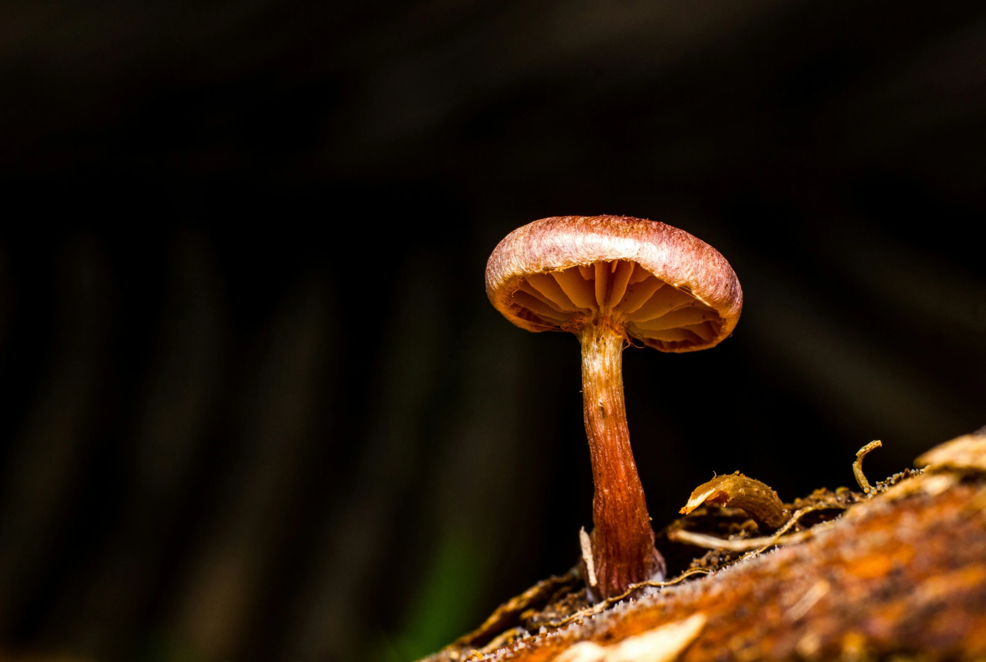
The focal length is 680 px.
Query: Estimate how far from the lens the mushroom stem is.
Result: 0.060 m
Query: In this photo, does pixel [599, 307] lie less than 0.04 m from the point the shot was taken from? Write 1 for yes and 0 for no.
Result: 0
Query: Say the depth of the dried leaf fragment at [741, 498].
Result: 0.054 m
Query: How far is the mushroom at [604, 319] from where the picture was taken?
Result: 0.063 m
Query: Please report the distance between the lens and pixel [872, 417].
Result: 0.071 m
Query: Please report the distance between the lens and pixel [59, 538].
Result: 0.077 m
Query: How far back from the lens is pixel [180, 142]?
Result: 0.082 m
